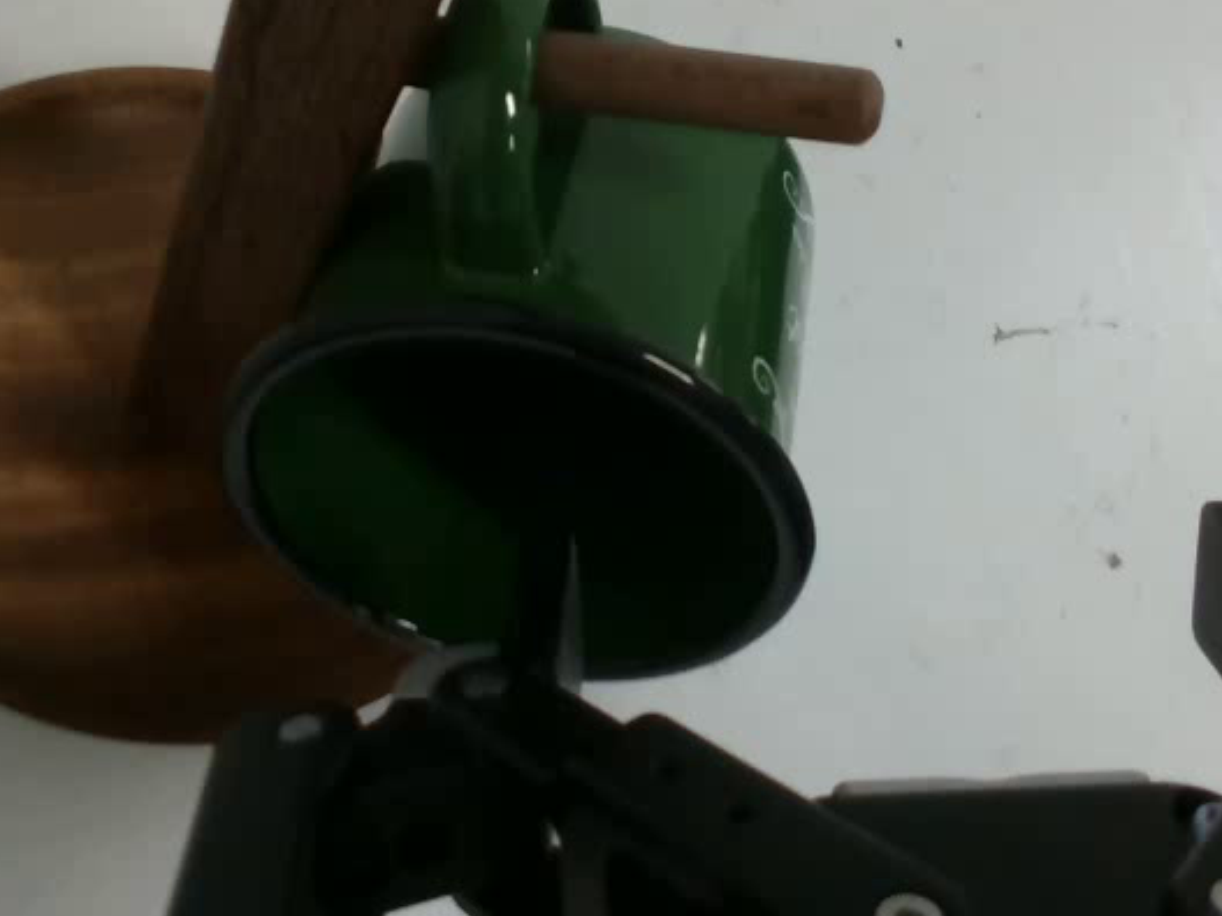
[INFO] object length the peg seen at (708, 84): 0.044 meters.
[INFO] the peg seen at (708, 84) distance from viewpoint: 0.178 meters.
